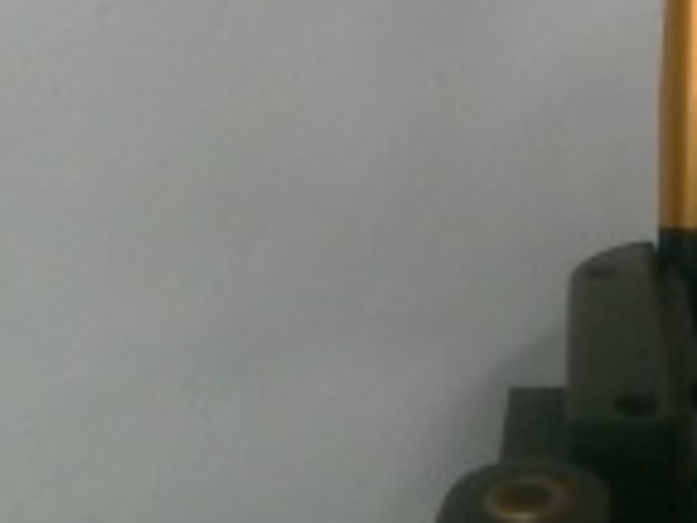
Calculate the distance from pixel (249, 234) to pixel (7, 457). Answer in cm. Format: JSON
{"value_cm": 3.8}
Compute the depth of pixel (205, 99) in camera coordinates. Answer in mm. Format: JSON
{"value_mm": 134}
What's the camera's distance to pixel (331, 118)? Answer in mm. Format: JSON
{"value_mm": 133}
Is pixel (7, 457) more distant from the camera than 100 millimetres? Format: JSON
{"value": true}
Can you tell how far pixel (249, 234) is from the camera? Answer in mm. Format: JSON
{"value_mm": 134}
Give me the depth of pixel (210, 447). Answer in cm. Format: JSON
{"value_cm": 13.4}
